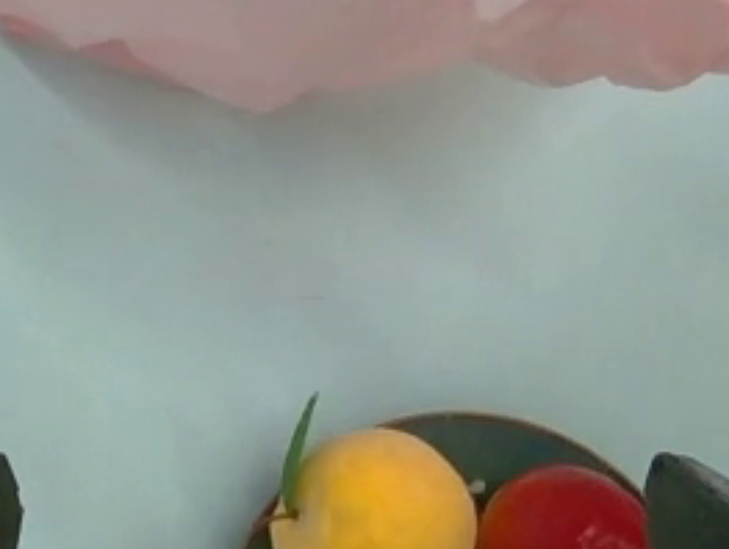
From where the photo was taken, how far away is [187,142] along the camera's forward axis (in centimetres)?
53.0

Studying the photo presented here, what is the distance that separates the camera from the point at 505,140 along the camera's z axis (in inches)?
22.17

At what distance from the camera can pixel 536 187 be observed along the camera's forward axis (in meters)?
0.555

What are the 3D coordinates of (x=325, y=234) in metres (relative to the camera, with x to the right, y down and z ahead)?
(-0.019, -0.019, 0.525)

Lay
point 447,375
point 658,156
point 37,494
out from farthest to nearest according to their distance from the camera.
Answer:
point 658,156
point 447,375
point 37,494

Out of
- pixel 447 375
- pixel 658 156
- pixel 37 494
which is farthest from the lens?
pixel 658 156

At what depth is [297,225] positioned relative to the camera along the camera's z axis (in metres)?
0.524

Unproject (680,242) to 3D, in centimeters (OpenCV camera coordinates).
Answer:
(16.1, -1.6, 55.8)

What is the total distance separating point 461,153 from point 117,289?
185 millimetres

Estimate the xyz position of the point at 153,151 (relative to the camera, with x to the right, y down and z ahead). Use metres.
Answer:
(-0.102, -0.059, 0.526)

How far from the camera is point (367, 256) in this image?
1.719 feet

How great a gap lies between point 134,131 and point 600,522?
0.935 feet

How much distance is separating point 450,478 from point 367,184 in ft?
0.581

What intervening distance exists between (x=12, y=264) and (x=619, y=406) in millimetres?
291

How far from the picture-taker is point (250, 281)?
20.02 inches

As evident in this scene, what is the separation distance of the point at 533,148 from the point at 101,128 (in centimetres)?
21.7

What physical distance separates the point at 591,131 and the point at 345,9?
24.4 cm

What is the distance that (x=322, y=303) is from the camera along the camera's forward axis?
510mm

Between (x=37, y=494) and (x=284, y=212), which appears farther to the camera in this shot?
(x=284, y=212)

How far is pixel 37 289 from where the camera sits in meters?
0.489

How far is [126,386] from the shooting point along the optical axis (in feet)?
1.571

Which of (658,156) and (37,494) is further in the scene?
(658,156)
